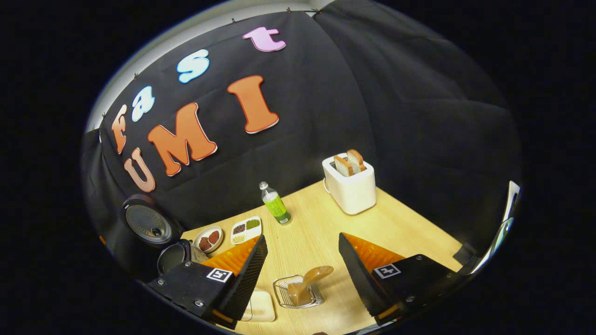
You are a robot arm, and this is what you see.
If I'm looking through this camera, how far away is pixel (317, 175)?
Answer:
806 millimeters
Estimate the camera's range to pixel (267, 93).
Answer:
587 millimeters
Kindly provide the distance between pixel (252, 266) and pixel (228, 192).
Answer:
723 millimeters
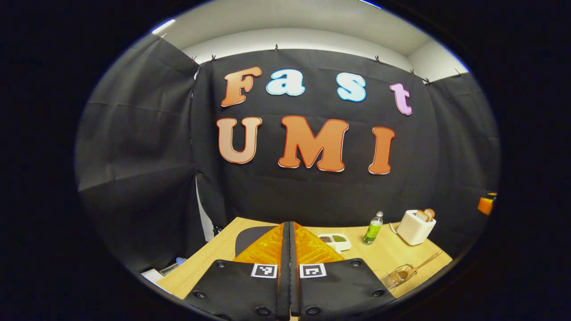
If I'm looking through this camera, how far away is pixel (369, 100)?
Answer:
686 millimeters
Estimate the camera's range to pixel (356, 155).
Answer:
735 millimeters
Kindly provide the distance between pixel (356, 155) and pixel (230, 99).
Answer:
878 millimeters
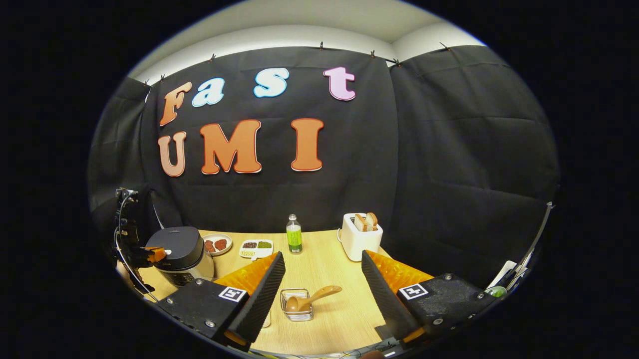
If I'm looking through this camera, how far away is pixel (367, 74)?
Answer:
761 millimeters
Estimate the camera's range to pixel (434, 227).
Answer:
656 millimeters
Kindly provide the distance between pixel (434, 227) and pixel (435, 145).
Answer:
482 millimeters
